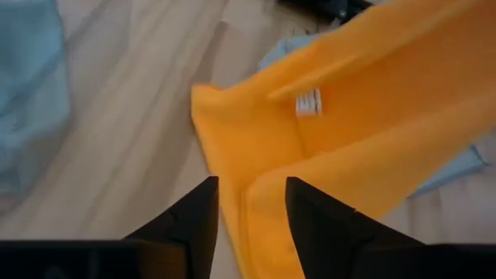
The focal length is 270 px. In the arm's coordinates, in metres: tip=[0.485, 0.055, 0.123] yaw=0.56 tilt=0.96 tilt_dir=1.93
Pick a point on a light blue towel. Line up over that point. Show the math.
Light blue towel: at (18, 109)
Where the gripper would land: (202, 255)
Error right in the picture ~ -0.153 m
Error up in the picture ~ 0.090 m
Picture right, in the arm's axes = (cos(yaw), sin(yaw)) = (cos(0.56), sin(0.56)) = (0.847, 0.531)
Picture up, in the arm's axes = (-sin(yaw), cos(yaw)) = (-0.531, 0.847)
Move = error right * picture right + error up * picture up = -0.153 * (0.847, 0.531) + 0.090 * (-0.531, 0.847) = (-0.177, -0.005) m
Goal = tip + move = (0.485, 0.055) + (-0.177, -0.005) = (0.308, 0.050) m
Distance to move = sqrt((-0.177)**2 + (-0.005)**2) = 0.177 m
Lined up before moving (within 0.02 m)? 0.177 >= 0.02, so no
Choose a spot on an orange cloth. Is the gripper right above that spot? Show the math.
Orange cloth: at (401, 69)
Where the gripper would land: (202, 255)
Error right in the picture ~ 0.114 m
Error up in the picture ~ 0.107 m
Picture right, in the arm's axes = (cos(yaw), sin(yaw)) = (cos(0.56), sin(0.56)) = (0.847, 0.531)
Picture up, in the arm's axes = (-sin(yaw), cos(yaw)) = (-0.531, 0.847)
Move = error right * picture right + error up * picture up = 0.114 * (0.847, 0.531) + 0.107 * (-0.531, 0.847) = (0.040, 0.151) m
Goal = tip + move = (0.485, 0.055) + (0.040, 0.151) = (0.525, 0.206) m
Distance to move = sqrt(0.040**2 + 0.151**2) = 0.156 m
Lined up (within 0.02 m)? 0.156 >= 0.02, so no
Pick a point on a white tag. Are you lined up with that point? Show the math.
White tag: at (309, 101)
Where the gripper would land: (202, 255)
Error right in the picture ~ 0.076 m
Error up in the picture ~ 0.122 m
Picture right, in the arm's axes = (cos(yaw), sin(yaw)) = (cos(0.56), sin(0.56)) = (0.847, 0.531)
Picture up, in the arm's axes = (-sin(yaw), cos(yaw)) = (-0.531, 0.847)
Move = error right * picture right + error up * picture up = 0.076 * (0.847, 0.531) + 0.122 * (-0.531, 0.847) = (0.000, 0.144) m
Goal = tip + move = (0.485, 0.055) + (0.000, 0.144) = (0.485, 0.199) m
Distance to move = sqrt(0.000**2 + 0.144**2) = 0.144 m
Lined up (within 0.02 m)? 0.144 >= 0.02, so no
